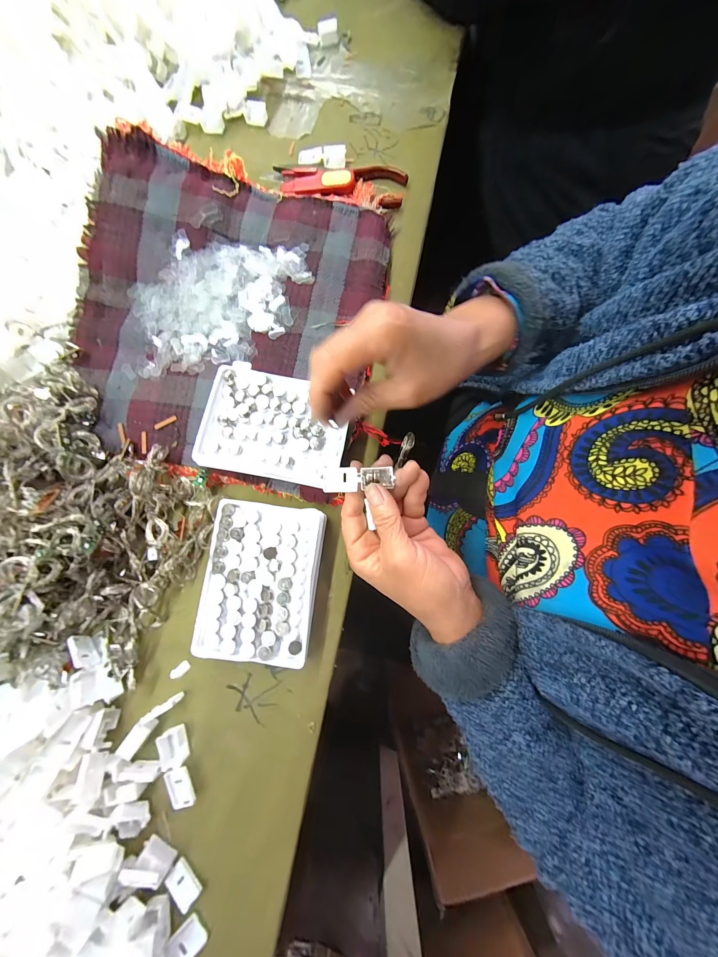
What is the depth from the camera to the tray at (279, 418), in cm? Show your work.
Edges: (204, 410), (343, 452)
True span parallel to the image plane ≈ 13.4 cm
Apparent span = √((343 - 204)² + (452 - 410)²) = 145 px
Focal length ≈ 300 px
Depth = focal length · true span / apparent span = 300 · 13.4 / 145 = 27.7 cm
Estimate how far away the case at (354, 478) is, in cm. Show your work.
Edges: (324, 482), (395, 475)
True span parallel to the image plane ≈ 5.7 cm
Apparent span = √((395 - 324)² + (482 - 475)²) = 71 px
Depth = focal length · true span / apparent span = 300 · 5.7 / 71 = 24.1 cm
